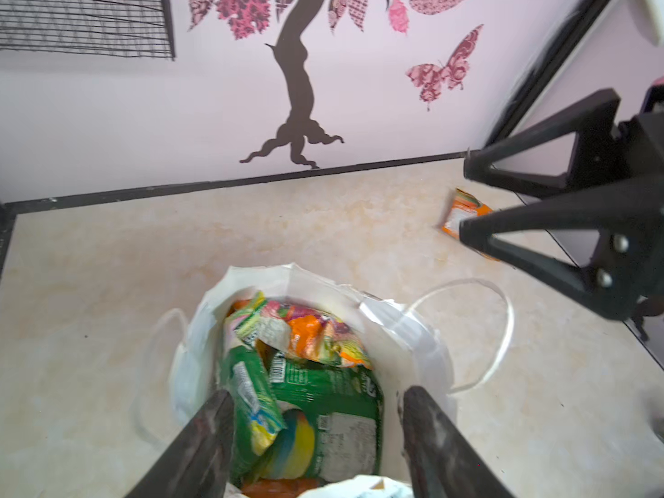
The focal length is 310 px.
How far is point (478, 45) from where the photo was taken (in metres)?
0.671

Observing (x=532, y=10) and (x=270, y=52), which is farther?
(x=532, y=10)

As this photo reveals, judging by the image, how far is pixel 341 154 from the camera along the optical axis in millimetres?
771

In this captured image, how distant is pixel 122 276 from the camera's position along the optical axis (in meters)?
0.512

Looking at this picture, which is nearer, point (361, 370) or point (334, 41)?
point (361, 370)

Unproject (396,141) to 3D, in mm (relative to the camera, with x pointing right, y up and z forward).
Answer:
(165, 266, 801)

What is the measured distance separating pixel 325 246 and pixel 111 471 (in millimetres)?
454

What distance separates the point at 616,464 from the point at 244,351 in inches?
23.91

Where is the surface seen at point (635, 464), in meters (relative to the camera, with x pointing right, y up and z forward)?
(0.468, -0.314, 0.516)

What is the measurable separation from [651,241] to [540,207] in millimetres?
39

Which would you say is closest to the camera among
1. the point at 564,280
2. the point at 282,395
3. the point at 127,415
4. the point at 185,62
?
the point at 564,280

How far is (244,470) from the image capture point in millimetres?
283

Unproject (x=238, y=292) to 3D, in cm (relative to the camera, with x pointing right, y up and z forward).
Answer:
(-9.2, -4.0, 29.3)

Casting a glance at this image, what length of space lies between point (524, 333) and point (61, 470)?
74.9 centimetres

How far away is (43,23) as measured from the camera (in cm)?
37.9

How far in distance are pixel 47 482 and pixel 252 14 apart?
2.188 ft

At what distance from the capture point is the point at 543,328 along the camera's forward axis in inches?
24.51

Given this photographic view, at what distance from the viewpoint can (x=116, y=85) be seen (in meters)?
0.471

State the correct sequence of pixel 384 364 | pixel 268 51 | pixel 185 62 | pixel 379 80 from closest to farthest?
pixel 384 364 < pixel 185 62 < pixel 268 51 < pixel 379 80

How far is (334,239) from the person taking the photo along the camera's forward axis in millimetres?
643

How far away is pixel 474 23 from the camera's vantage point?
62.7cm

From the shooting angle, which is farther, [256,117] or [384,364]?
[256,117]

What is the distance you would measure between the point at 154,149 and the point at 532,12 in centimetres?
83.0
